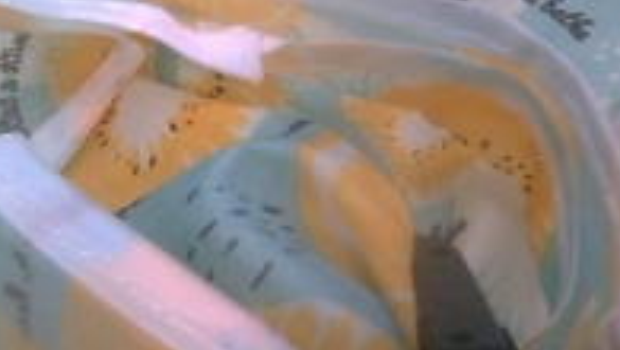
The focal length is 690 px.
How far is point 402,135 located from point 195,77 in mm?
48

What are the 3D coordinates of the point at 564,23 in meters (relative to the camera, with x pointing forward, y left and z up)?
(0.150, -0.054, 0.032)

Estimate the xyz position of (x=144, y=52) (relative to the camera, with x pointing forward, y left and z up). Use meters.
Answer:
(0.162, 0.037, 0.027)

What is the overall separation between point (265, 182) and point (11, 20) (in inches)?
3.55

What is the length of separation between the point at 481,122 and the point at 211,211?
0.228ft

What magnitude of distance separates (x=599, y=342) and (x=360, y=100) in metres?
0.070

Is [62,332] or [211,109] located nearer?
[62,332]

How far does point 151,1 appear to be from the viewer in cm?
16.8

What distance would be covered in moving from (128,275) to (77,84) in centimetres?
9.8

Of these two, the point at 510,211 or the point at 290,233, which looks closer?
the point at 290,233

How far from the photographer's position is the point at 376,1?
0.154 m

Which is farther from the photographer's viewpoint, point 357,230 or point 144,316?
point 357,230

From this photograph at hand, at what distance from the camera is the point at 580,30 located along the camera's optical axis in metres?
0.148

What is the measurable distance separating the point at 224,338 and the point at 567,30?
110 mm

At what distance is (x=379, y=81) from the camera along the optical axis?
0.152m

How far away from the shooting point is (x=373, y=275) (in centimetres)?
9.5

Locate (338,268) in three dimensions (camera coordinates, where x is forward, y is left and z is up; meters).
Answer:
(0.095, -0.004, -0.013)

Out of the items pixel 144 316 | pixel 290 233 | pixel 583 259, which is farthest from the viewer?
pixel 583 259

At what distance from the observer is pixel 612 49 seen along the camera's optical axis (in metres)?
0.143

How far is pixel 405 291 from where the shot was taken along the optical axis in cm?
9.4

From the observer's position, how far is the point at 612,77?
137mm

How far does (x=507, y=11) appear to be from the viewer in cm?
15.7

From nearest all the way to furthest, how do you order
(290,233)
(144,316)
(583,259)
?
(144,316)
(290,233)
(583,259)
